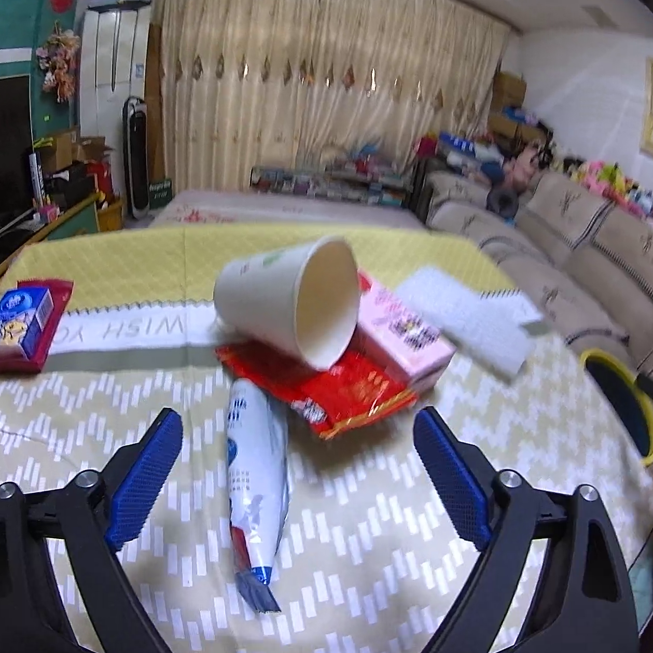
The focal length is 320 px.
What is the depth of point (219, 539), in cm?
12.2
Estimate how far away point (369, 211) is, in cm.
210.8
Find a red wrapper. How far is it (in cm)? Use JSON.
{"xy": [349, 396], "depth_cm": 16.4}
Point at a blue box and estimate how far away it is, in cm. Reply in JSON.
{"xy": [21, 318], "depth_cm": 17.6}
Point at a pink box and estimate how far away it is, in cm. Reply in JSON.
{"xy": [393, 335], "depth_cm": 19.2}
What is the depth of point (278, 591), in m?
0.106
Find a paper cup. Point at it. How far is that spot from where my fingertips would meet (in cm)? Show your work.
Where the fingertips would meet: pixel (292, 412), depth ≈ 13.1 cm
Paper cup: pixel (295, 300), depth ≈ 15.7 cm
Forward = object depth − fingertip depth = 15.7 − 13.1 = 2.6 cm
Right of the fingertips ≈ 0.1 cm
Down from the fingertips ≈ -4.9 cm
Distance = √(forward² + right² + down²) = √(2.6² + 0.1² + (-4.9)²) = 5.5 cm
